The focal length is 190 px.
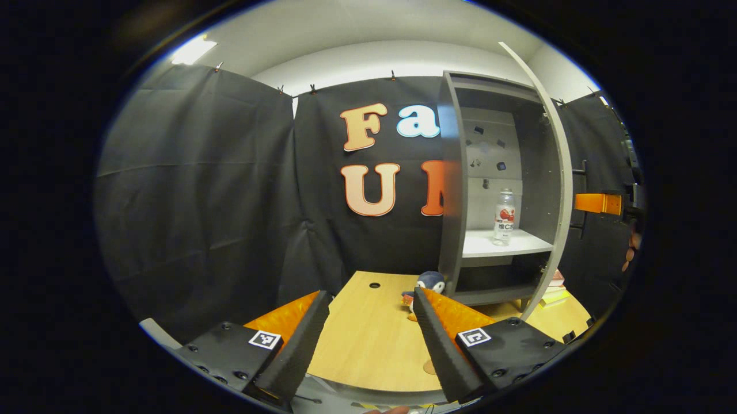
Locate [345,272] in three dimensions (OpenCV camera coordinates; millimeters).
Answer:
(-180, 477, 1182)

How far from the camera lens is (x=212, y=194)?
555 millimetres

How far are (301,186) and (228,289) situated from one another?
30.06 inches

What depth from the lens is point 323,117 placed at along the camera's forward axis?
3.277 feet

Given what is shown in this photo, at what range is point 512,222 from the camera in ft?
1.472

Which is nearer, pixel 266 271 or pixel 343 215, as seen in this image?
pixel 266 271

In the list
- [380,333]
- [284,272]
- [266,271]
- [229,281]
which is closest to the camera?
[380,333]

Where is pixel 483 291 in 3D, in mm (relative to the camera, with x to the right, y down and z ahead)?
(398, 331, 517)

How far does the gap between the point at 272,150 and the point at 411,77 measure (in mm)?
968

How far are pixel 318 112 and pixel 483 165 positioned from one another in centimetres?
100.4

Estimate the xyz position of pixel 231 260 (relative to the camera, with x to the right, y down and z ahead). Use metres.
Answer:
(-0.624, 0.251, 0.623)

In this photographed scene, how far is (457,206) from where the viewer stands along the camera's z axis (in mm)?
489

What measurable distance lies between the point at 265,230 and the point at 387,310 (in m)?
0.721

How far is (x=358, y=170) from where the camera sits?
0.999m

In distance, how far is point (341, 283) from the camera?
1164 millimetres

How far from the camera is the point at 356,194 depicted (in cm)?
102.6

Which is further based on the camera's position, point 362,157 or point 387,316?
point 362,157

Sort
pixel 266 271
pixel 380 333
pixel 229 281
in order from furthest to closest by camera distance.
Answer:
pixel 266 271, pixel 229 281, pixel 380 333

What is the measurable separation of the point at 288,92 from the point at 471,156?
4.216ft

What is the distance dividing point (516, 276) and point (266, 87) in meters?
1.684

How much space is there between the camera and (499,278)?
571 mm

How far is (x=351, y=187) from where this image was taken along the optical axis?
102.5 cm
